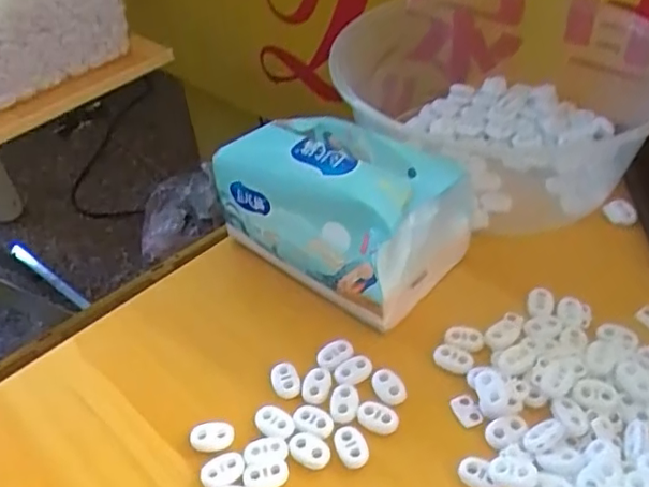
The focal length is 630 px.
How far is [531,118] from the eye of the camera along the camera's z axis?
20.02 inches

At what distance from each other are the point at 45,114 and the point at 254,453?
1.432ft

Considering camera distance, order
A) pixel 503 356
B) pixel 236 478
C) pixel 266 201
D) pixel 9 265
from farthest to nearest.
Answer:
1. pixel 9 265
2. pixel 266 201
3. pixel 503 356
4. pixel 236 478

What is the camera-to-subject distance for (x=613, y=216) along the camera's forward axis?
1.418ft

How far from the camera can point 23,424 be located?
355 mm

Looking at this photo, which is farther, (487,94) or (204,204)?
(204,204)

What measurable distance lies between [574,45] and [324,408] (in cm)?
41.3

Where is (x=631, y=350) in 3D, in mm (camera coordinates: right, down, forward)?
(171, 60, 351)

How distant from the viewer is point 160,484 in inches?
12.74

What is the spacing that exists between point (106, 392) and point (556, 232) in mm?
302

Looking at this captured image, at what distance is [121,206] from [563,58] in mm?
974

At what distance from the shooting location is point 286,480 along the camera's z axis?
315mm

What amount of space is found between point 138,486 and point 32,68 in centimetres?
49.2

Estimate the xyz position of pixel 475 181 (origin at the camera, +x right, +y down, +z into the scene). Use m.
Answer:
(0.112, -0.046, 0.464)

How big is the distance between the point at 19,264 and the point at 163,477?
3.063 ft

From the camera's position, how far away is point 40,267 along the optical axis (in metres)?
1.125

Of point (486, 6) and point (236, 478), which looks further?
point (486, 6)

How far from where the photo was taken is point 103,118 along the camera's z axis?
1.476 meters

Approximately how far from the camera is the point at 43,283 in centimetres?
110.4

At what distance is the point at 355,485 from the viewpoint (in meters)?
0.311

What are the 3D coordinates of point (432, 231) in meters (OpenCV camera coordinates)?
(0.064, -0.007, 0.373)

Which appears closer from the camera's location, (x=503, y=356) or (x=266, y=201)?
(x=503, y=356)

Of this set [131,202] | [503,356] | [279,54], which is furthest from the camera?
[131,202]
